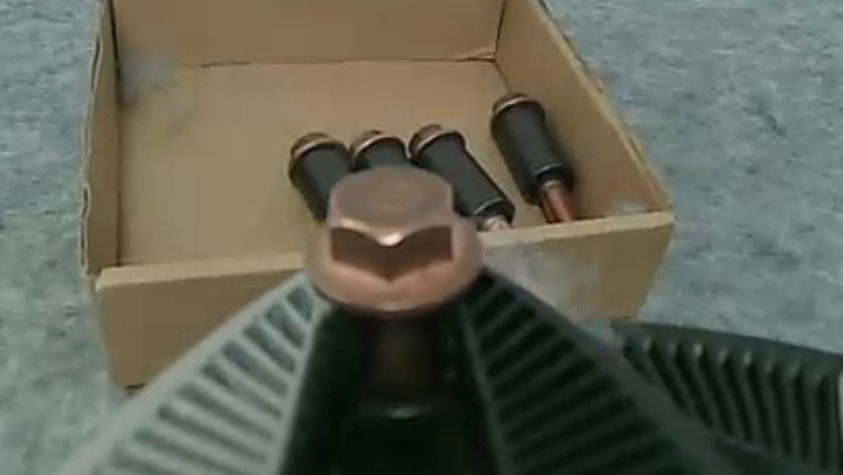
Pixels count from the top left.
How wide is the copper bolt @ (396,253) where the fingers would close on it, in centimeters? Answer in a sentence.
From the image, the width of the copper bolt @ (396,253) is estimated at 1.9 centimeters.
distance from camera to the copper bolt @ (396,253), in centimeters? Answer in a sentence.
Relative to the camera, the copper bolt @ (396,253) sits at a depth of 10.5 centimeters.
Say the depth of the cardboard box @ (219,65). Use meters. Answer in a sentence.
From the viewpoint of this photo, the cardboard box @ (219,65) is 0.350 meters away.
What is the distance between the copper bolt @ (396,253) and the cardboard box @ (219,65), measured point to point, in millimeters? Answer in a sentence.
distance from the copper bolt @ (396,253) to the cardboard box @ (219,65) is roughly 263 millimeters
